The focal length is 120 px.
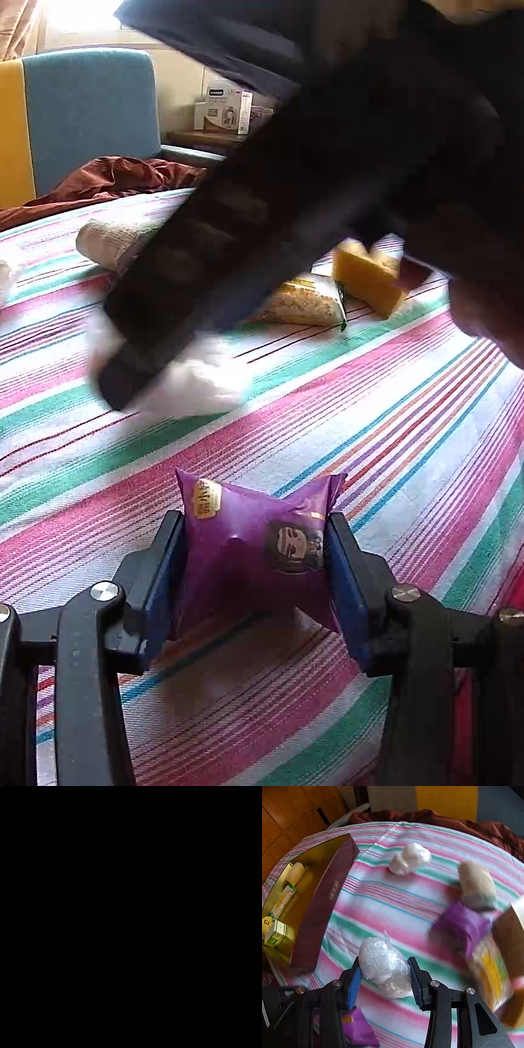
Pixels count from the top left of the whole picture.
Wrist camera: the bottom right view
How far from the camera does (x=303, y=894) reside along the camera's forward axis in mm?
244

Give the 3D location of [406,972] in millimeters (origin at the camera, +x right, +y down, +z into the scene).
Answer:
(11, 44, 91)

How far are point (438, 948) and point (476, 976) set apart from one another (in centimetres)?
5.9

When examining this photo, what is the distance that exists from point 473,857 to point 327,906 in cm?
29.1

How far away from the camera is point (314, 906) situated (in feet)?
0.487

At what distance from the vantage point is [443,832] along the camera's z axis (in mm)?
242

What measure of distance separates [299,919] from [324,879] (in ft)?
0.413

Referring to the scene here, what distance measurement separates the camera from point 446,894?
0.169 m

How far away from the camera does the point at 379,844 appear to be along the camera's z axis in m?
0.254

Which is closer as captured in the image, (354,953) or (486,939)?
(486,939)

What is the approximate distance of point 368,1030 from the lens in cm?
9.5

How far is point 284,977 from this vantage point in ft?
0.510

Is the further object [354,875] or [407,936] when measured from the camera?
[354,875]

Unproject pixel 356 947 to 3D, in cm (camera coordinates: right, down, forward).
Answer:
(-4.8, 3.9, 15.5)

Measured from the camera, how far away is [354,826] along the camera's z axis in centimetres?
35.3

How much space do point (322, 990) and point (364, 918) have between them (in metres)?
0.121

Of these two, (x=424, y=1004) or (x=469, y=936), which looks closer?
(x=424, y=1004)
